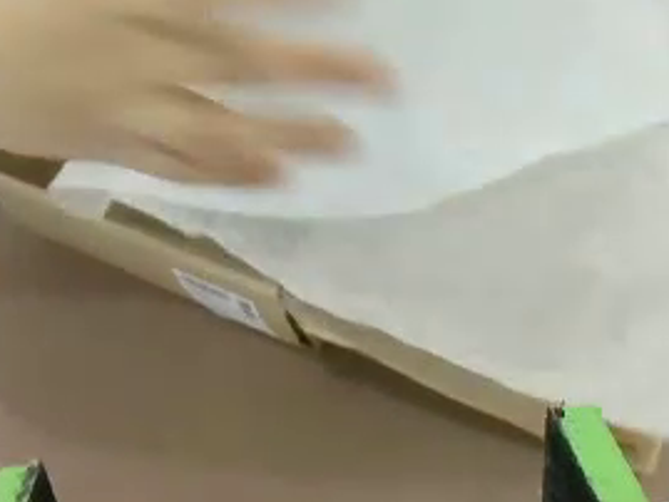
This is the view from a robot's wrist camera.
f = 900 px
How far into the scene is the spot at pixel 304,252, counting from the camera?
A. 22.8 cm
B. 44.0 cm
Answer:
B
How far do you reckon the spot at pixel 73,418 is from the spot at pixel 304,252?
A. 14.2 cm
B. 21.7 cm
Answer:
B
Does the spot at pixel 312,254 or the spot at pixel 73,418 sit farther from the camera?
A. the spot at pixel 73,418
B. the spot at pixel 312,254
Answer:
A
Does the spot at pixel 53,202 lie beyond 70 cm of the camera?
A. Yes
B. No
Answer:
B
Compute the depth of the spot at pixel 443,468 in camera coordinates.
A. 51.5 cm
B. 26.1 cm
Answer:
A
How far does the spot at pixel 125,408 lie from the point of view of this shot?
A. 90.4 cm
B. 55.1 cm
Answer:
B
Find the distance between the spot at pixel 463,460 and the camera.
A. 11.5 cm
B. 51.5 cm
C. 24.4 cm
D. 108.8 cm
Answer:
B
